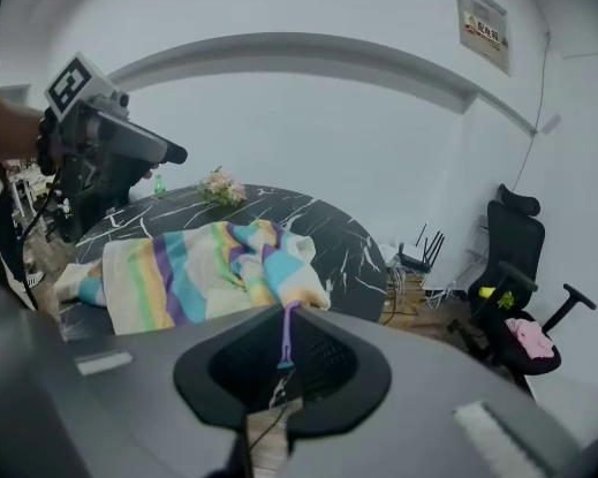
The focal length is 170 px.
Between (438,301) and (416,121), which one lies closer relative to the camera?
(416,121)

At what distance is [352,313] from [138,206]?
0.671 metres

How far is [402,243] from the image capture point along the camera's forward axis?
3.667ft

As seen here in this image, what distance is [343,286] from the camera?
0.307m

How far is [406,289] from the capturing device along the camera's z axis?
98.2 centimetres

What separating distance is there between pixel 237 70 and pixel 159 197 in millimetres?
839

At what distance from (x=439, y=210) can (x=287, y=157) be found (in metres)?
1.047

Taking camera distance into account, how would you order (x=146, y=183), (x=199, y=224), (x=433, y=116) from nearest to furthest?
(x=199, y=224), (x=433, y=116), (x=146, y=183)

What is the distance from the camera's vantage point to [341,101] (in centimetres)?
75.1

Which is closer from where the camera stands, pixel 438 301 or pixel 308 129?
pixel 308 129

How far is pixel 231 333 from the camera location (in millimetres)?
70

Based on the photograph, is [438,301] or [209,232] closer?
[209,232]

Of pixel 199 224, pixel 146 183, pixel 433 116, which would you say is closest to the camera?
pixel 199 224

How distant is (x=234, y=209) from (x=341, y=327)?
511 millimetres

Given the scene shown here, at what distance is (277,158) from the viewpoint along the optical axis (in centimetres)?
93.6

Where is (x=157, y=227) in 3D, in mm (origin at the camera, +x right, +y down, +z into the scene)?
(-362, -22, 366)

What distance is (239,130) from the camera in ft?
2.837

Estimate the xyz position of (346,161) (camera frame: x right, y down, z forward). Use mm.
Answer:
(274, -437, 916)

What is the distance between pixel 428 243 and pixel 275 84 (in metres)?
1.399

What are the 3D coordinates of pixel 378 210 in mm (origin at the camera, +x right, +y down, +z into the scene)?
(509, -177, 1045)

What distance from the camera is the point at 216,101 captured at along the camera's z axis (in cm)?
78.0

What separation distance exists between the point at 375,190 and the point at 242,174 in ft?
2.708

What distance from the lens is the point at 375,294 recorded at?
0.297 metres
